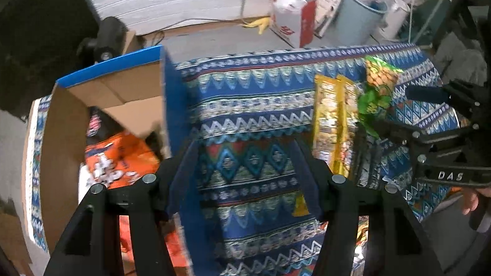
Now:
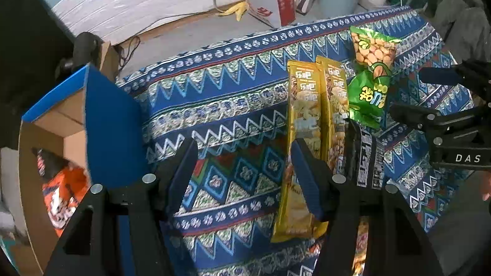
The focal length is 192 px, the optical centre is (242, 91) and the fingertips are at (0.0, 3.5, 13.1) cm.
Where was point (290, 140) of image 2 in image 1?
[315, 133]
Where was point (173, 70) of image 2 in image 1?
[224, 67]
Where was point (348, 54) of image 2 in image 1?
[360, 76]
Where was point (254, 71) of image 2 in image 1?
[289, 78]
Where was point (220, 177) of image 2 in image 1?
[258, 157]
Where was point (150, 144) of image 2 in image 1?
[197, 125]
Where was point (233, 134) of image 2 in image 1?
[270, 124]
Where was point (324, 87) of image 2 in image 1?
[342, 98]
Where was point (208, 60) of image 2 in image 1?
[255, 64]
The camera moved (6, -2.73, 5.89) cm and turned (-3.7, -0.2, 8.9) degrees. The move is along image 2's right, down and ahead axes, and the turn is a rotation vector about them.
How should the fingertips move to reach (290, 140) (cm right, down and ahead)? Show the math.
Same point in image 1: (315, 133)
Lens distortion: small
With the camera's turn undone = (315, 133) rotated by (3.7, 0.2, -8.9) degrees = (320, 109)
Parallax in y = 109 - 140 = -31 px
Pixels from centre = 109 - 91 = 18 px
Depth = (focal length * move down - pixels from centre * move ahead) / parallax = (192 * (-2.73) - 18 * 5.89) / (-31) = (-524.16 - 106.02) / (-31) = -630.18 / (-31) = 20.3 cm
Right of the camera ~ 5.2 cm
Down from the camera ~ 5.5 cm
Offset = (right, down, depth) - fingertips = (5.2, 5.5, 20.3) - (0.0, 3.5, 13.1) = (5.2, 2.0, 7.2) cm
Between the fingers? no
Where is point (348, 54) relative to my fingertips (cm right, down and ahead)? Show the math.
Same point in image 1: (360, 76)
Lens distortion: too large to triangulate
Depth by eye ~ 27.3 cm
Right of the camera ~ 17.2 cm
Down from the camera ~ -6.0 cm
Offset = (right, down, depth) - fingertips = (17.2, -6.0, 27.3) - (0.0, 3.5, 13.1) = (17.2, -9.5, 14.2) cm
Between the fingers? no
